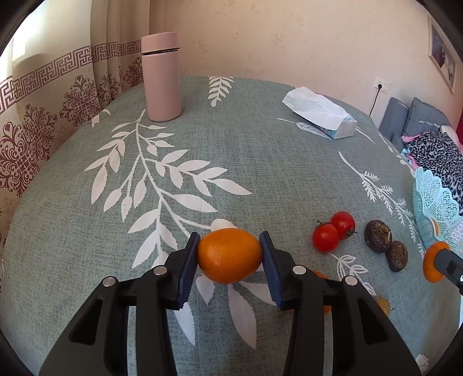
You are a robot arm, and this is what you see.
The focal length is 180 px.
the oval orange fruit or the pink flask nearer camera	oval orange fruit
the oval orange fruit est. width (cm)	4.0
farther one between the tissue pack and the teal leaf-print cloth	tissue pack
